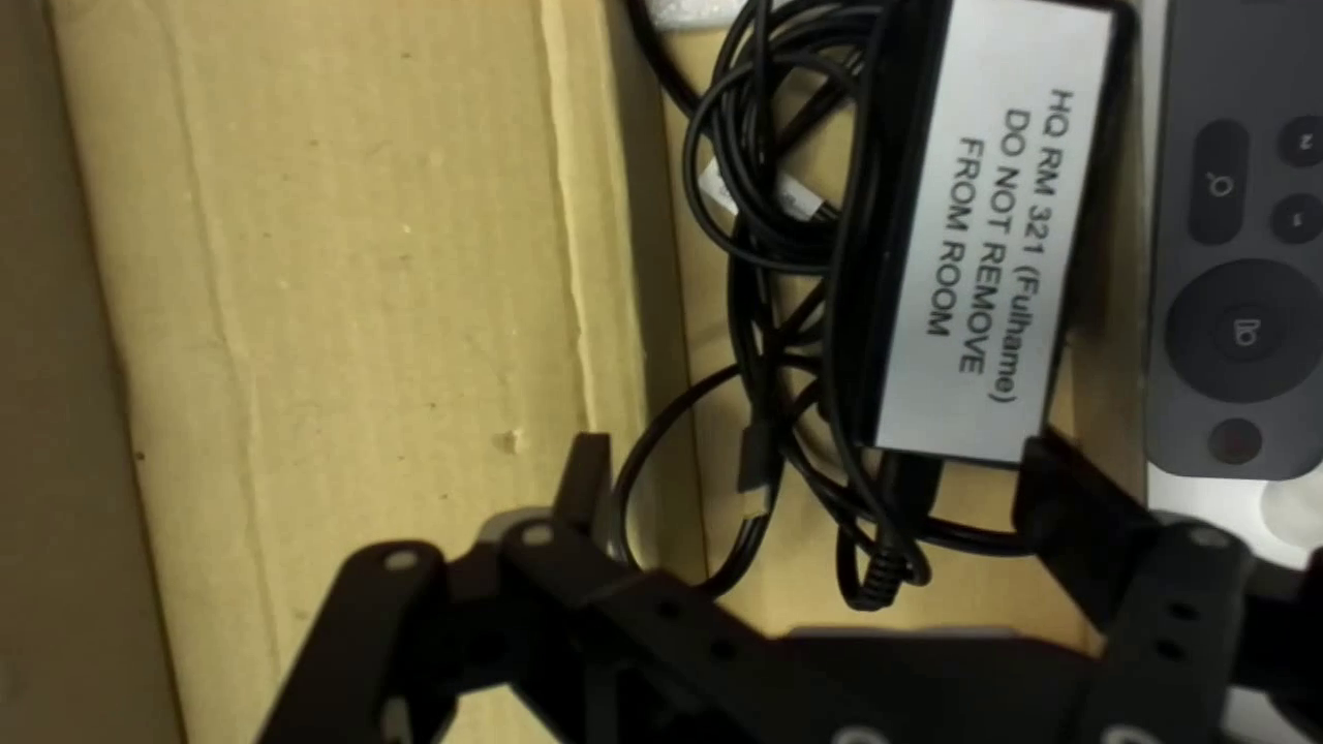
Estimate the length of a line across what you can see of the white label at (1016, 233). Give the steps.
True size ≈ 3.4 cm
Opposite edges: (915, 215), (1072, 243)
Size in the image = √((1072 - 915)² + (243 - 215)²) = 159 px
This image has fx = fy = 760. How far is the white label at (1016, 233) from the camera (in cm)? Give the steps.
Depth = focal length · true size / size in the image = 760 · 3.4 / 159 = 16.3 cm
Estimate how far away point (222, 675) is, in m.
0.194
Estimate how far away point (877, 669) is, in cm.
9.0
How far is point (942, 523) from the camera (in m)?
0.203
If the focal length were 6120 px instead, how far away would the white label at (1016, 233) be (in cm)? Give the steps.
Depth = focal length · true size / size in the image = 6120 · 3.4 / 159 = 130.9 cm
